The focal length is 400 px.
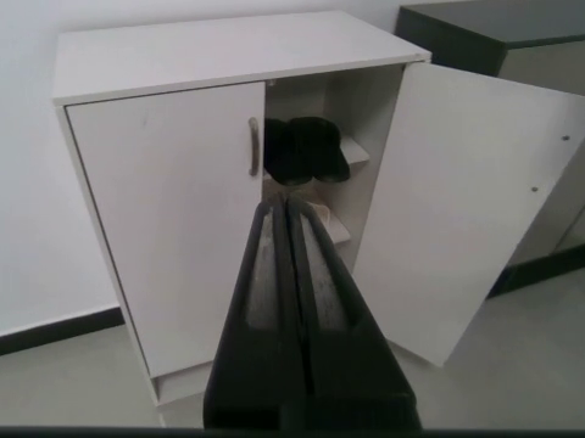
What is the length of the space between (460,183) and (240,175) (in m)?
0.33

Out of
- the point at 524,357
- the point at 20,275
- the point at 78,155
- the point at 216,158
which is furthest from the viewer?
the point at 524,357

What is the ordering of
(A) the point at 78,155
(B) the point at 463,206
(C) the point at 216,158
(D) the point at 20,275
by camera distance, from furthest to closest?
(D) the point at 20,275 → (B) the point at 463,206 → (C) the point at 216,158 → (A) the point at 78,155

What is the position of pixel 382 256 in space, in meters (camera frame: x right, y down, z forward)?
(0.170, 0.071, 0.786)

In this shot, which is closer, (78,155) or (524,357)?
(78,155)

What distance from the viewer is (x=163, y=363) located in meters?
0.76

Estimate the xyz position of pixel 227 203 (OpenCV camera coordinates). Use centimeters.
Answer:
(-9.5, -2.2, 57.2)

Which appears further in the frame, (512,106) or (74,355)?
(74,355)

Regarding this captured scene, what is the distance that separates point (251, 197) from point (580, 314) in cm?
113.6

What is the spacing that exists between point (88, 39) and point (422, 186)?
1.819 ft

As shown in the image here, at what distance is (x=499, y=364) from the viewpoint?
1.08 meters

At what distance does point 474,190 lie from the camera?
2.053 feet

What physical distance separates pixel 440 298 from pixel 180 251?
48.9 cm

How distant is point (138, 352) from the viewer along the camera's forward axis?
0.69m

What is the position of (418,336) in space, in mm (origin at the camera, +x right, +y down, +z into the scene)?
(259, 244, 854)

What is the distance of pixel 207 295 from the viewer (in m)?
0.68

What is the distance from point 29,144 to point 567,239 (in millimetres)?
1325

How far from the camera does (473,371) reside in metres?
1.06

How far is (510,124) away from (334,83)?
1.163 ft

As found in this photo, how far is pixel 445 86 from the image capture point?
56.3cm

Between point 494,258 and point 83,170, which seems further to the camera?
point 494,258

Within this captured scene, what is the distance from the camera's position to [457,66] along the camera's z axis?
0.71m

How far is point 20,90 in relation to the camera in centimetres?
60.3
